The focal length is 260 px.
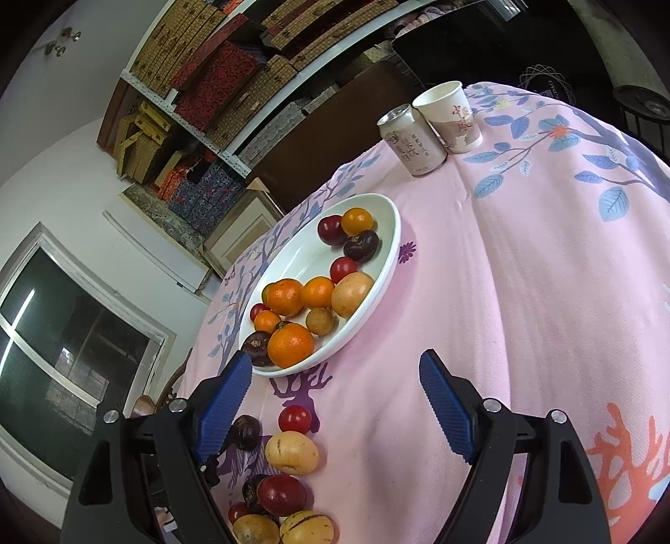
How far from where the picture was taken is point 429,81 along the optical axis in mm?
682

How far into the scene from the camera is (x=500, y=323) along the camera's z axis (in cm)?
14.3

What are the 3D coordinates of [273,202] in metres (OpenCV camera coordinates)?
(-0.306, -0.402, 1.181)

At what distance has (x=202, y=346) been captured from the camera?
0.53 m

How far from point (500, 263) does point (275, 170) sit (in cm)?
116.9

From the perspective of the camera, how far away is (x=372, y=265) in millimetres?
268

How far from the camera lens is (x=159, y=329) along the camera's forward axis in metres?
1.19

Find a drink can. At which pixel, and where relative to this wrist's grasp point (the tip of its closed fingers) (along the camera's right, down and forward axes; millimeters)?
(413,140), offset (94, -217, 147)

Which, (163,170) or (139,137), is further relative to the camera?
(163,170)

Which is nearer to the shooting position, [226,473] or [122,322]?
[226,473]

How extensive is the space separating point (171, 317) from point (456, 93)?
155.3 cm

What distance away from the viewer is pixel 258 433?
23.9cm

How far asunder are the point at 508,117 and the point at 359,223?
0.850 feet

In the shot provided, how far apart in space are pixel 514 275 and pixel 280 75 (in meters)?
1.14

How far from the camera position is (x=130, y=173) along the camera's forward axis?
3.766ft

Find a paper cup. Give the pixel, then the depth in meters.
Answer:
(450, 117), 0.236 meters

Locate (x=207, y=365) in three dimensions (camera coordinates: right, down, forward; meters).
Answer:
(-0.257, 0.160, 0.450)

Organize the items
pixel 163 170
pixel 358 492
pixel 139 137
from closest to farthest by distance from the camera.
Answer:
pixel 358 492, pixel 139 137, pixel 163 170

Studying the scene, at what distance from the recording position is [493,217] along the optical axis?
0.619ft

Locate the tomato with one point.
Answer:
(294,419)
